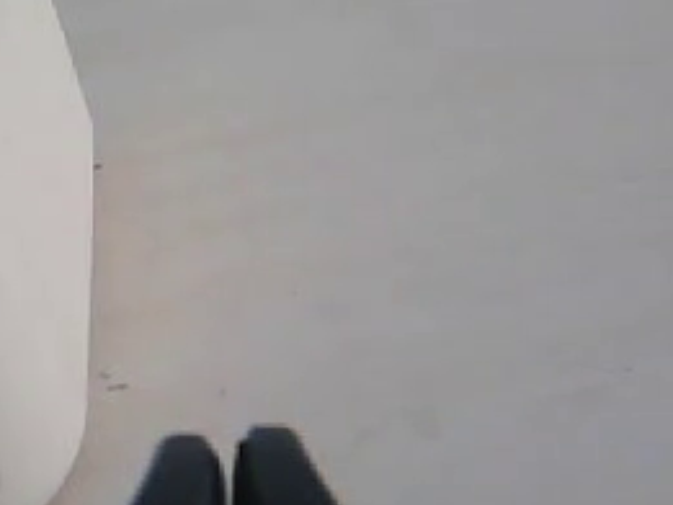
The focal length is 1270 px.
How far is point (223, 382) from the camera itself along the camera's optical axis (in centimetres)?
36.8

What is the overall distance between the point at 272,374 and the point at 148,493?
0.265 m

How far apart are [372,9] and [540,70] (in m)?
0.086

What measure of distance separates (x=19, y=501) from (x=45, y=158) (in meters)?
0.099

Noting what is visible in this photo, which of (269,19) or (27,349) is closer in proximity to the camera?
(27,349)

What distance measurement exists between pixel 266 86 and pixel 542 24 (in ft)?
0.341

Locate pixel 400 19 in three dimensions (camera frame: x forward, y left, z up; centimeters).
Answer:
(49.5, -2.5, 9.1)

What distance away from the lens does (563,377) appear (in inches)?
13.65

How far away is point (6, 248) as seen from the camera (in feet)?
1.014

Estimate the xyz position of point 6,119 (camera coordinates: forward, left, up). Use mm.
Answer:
(327, 87, 35)

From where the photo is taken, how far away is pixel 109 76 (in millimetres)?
510

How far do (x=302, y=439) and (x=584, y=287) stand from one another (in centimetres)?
9.2

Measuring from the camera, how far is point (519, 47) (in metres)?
0.463

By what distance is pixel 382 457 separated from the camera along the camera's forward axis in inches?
13.29

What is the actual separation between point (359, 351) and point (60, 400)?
0.086m

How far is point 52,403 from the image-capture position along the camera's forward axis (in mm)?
336

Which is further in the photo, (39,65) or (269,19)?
(269,19)

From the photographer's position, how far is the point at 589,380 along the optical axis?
344 mm

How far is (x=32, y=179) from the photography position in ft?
1.128

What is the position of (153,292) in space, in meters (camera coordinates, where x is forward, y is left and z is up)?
(0.402, 0.058, -0.013)
